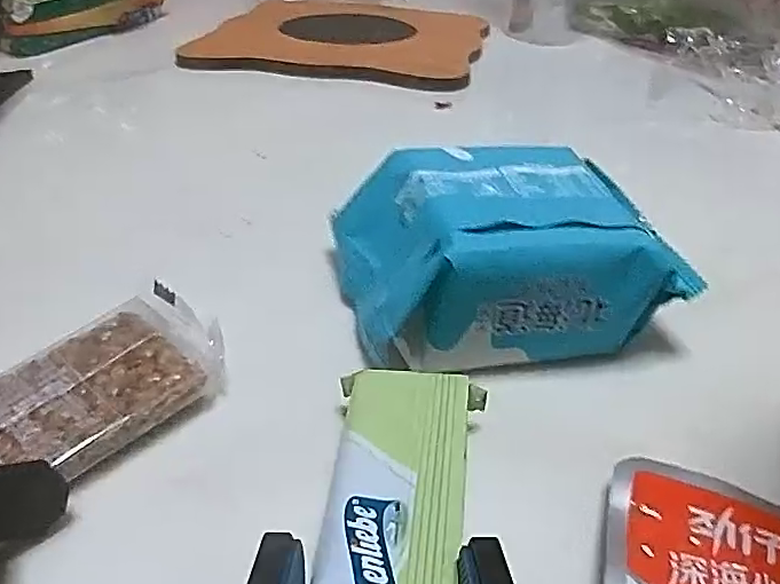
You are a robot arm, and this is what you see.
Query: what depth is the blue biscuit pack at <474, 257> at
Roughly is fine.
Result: Depth: 17 cm.
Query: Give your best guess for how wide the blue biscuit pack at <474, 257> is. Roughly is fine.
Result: About 10 cm, judging by the image.
